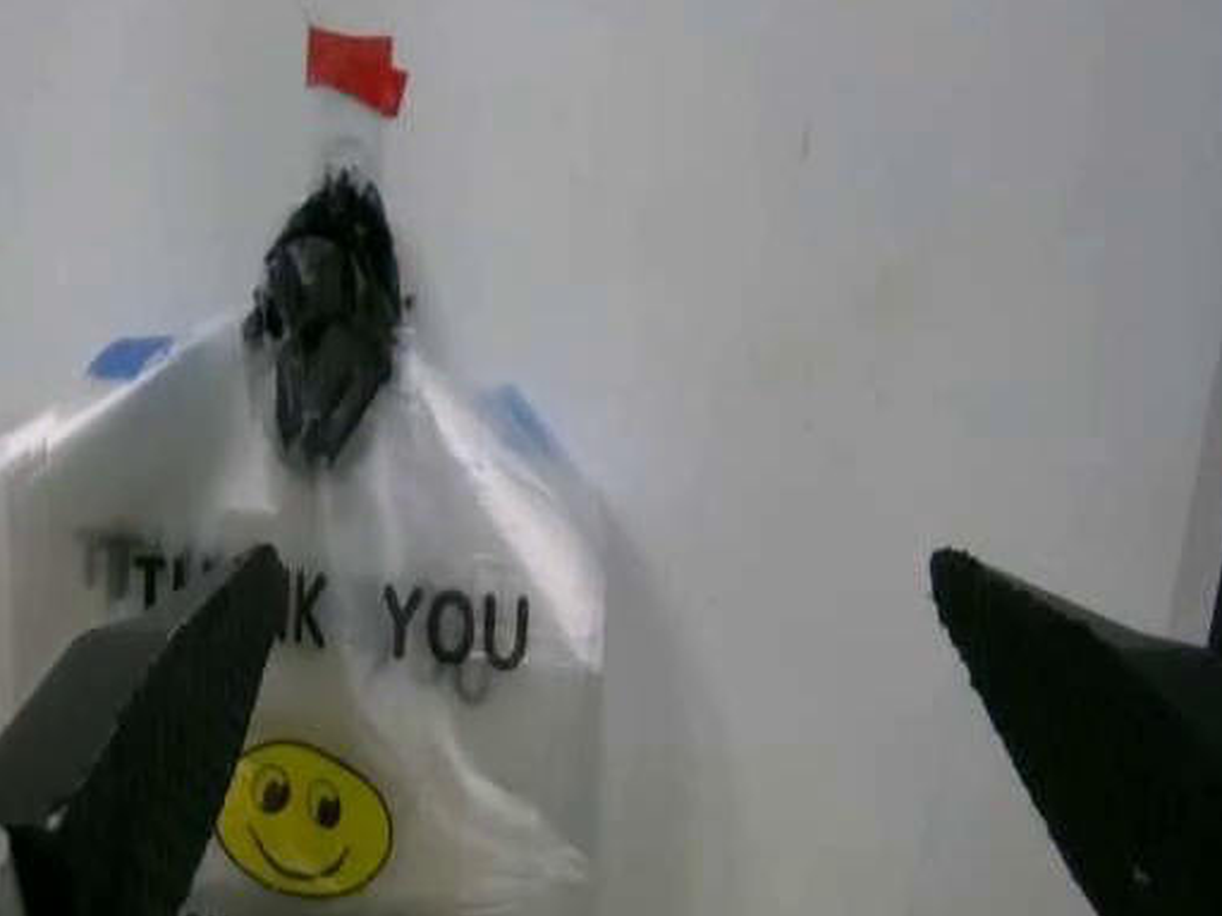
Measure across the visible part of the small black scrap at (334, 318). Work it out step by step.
True size: about 7.5 cm
Endpoints: (254, 306), (396, 328)
Apparent size = sqrt((396 - 254)^2 + (328 - 306)^2) = 144 px
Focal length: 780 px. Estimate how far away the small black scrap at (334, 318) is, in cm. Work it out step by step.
Depth = focal length * true size / apparent size = 780 * 7.5 / 144 = 40.6 cm
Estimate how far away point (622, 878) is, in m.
0.474
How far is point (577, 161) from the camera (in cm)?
44.4
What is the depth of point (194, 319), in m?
0.463
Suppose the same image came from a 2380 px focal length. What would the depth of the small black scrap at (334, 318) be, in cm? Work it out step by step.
Depth = focal length * true size / apparent size = 2380 * 7.5 / 144 = 124.0 cm
